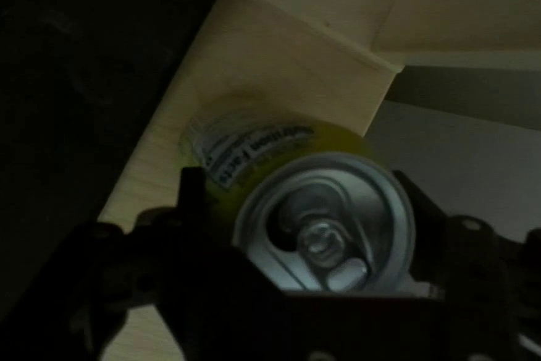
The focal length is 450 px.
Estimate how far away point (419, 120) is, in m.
0.747
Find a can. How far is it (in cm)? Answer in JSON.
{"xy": [309, 205], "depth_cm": 13.1}
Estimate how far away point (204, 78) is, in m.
0.227
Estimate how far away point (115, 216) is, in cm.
23.5
